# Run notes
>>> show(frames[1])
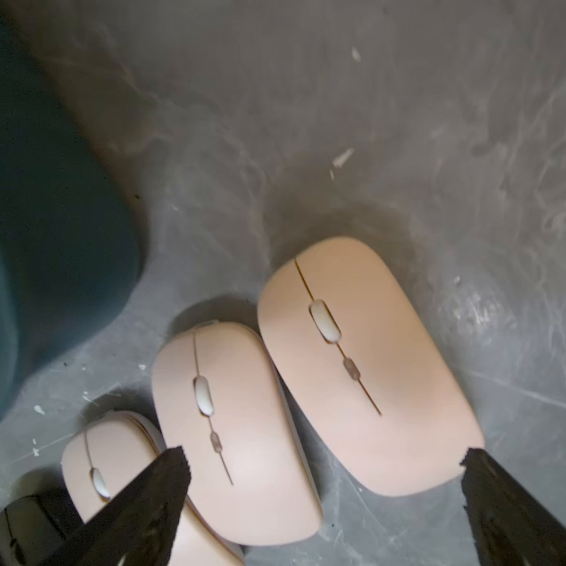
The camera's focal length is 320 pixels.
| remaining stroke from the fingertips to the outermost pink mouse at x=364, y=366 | 0.030 m |
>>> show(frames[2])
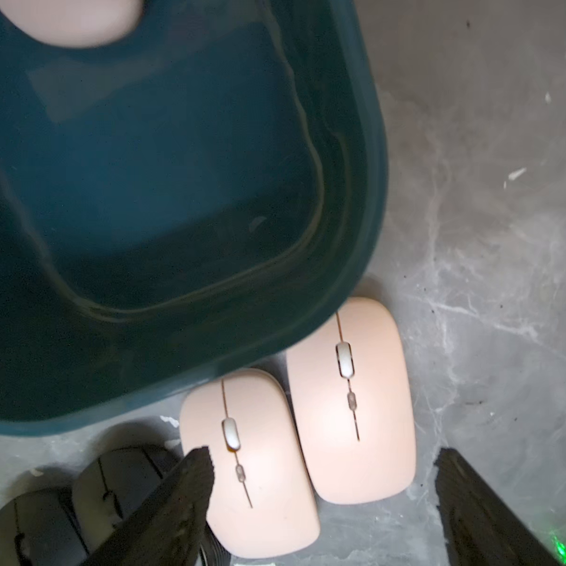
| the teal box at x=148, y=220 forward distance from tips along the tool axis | 0.081 m |
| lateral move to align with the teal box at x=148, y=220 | 0.077 m left |
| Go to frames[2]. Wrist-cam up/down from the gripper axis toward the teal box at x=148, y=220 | up |
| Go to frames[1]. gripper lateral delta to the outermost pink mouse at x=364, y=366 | 0.018 m right |
